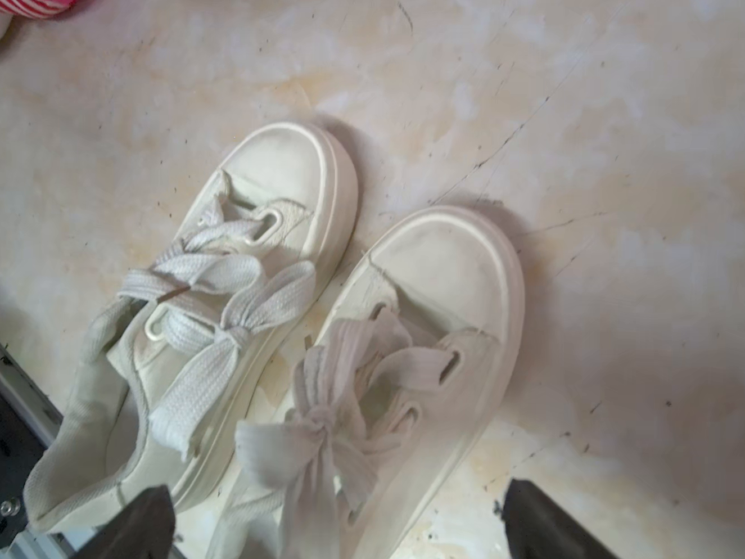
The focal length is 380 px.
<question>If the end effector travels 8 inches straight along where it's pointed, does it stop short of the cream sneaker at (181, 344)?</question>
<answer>no</answer>
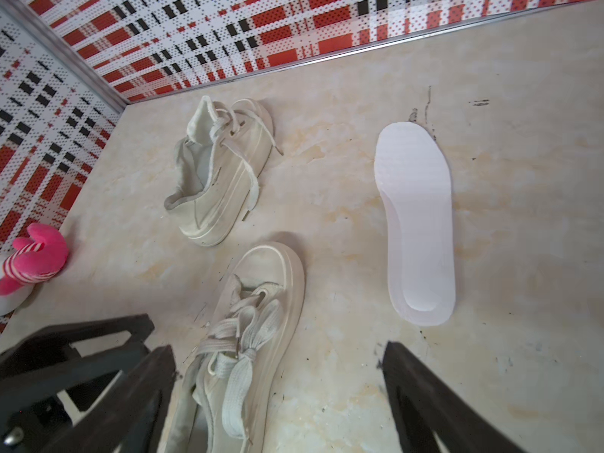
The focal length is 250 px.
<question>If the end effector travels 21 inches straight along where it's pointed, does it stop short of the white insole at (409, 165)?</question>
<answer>no</answer>
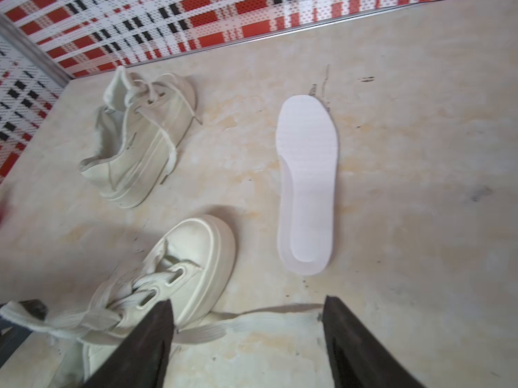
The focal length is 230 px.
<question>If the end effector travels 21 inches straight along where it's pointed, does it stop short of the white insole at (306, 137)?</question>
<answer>no</answer>
